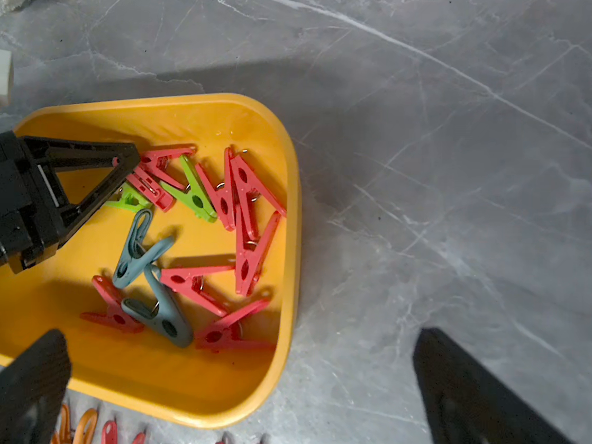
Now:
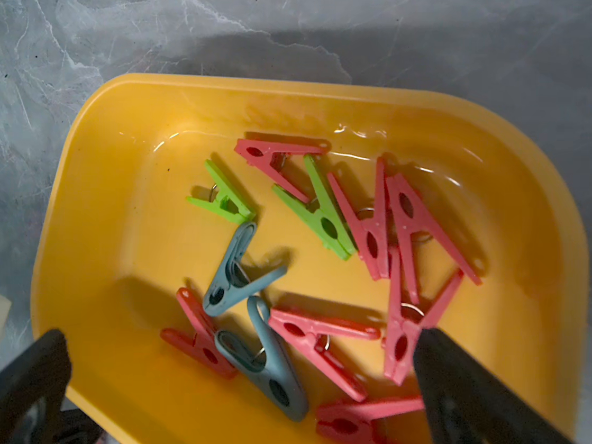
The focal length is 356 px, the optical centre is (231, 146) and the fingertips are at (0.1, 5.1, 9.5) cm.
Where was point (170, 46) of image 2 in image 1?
[81, 91]
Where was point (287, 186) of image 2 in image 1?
[168, 179]
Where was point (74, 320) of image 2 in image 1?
[11, 325]
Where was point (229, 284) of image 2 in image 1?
[131, 258]
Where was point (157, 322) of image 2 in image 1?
[76, 310]
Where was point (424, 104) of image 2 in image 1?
[239, 103]
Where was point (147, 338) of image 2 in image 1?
[70, 323]
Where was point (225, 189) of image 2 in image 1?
[129, 189]
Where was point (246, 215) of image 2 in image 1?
[144, 205]
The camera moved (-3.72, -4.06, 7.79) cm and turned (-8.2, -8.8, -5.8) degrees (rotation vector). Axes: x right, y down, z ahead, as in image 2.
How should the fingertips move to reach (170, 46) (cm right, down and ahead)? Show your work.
Match in image 1: (81, 91)
Lens distortion: small
Corrected for the turn = (81, 91) rotated by (8.2, 8.8, 5.8) degrees = (147, 29)
Shift in x = 147 - 170 = -23 px
Pixels from centre = 147 - 231 = -84 px
Depth = (focal length * move right - pixels from centre * move ahead) / shift = (356 * (-3.72) - (-84) * 7.79) / (-23) = (-1324.32 - (-654.36)) / (-23) = -669.96 / (-23) = 29.1 cm
Right of the camera ~ -5.1 cm
Down from the camera ~ -7.6 cm
Offset = (right, down, depth) - fingertips = (-5.1, -7.6, 29.1) - (0.1, 5.1, 9.5) = (-5.2, -12.7, 19.6) cm
Between the fingers? no
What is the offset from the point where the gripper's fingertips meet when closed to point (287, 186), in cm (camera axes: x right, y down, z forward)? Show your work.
Match in image 1: (168, 179)
Lens distortion: small
Corrected for the turn = (168, 179) rotated by (8.2, 8.8, 5.8) degrees = (223, 124)
Shift in x = 223 - 287 = -64 px
Pixels from centre = 223 - 231 = -8 px
Depth = (focal length * move right - pixels from centre * move ahead) / shift = (356 * (-3.72) - (-8) * 7.79) / (-64) = (-1324.32 - (-62.32)) / (-64) = -1262 / (-64) = 19.7 cm
Right of the camera = (x - centre x) * depth / focal length = (287 - 231) * 19.7 / 356 = 3.1 cm
Down from the camera = (y - centre y) * depth / focal length = (186 - 146) * 19.7 / 356 = 2.2 cm
Offset = (right, down, depth) - fingertips = (3.1, 2.2, 19.7) - (0.1, 5.1, 9.5) = (3.0, -2.9, 10.2) cm
Between the fingers? no
